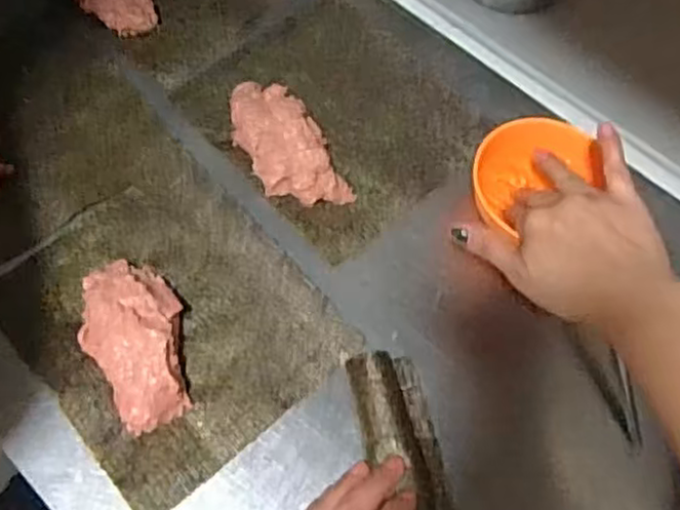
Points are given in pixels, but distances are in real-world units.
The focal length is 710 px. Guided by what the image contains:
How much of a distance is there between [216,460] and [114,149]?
253 mm

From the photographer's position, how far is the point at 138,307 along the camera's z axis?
0.465m

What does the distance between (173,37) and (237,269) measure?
0.224 metres

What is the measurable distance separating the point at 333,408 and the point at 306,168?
0.579ft

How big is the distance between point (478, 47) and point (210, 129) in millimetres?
253

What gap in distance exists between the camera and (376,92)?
1.988 feet

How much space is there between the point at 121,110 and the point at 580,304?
1.209 ft

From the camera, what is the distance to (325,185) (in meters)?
0.541

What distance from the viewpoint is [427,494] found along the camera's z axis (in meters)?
0.457

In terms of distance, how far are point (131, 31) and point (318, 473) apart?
1.274 feet

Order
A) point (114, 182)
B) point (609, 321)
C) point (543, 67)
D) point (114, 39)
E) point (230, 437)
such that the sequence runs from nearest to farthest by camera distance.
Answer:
point (609, 321), point (230, 437), point (114, 182), point (114, 39), point (543, 67)

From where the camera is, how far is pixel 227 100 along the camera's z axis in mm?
575

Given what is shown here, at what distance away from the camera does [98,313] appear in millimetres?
466

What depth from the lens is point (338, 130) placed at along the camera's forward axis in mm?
582

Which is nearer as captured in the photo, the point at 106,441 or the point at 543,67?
the point at 106,441

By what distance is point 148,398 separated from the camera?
1.461ft

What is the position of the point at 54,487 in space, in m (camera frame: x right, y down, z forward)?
(-0.178, 0.146, 0.431)

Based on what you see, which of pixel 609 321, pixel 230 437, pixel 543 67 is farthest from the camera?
pixel 543 67

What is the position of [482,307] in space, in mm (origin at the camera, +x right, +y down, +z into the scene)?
(102, 38, 550)

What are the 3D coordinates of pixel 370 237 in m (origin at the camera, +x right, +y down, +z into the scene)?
(0.021, -0.013, 0.542)

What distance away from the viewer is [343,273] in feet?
1.723

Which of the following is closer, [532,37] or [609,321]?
[609,321]

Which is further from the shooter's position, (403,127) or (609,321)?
(403,127)
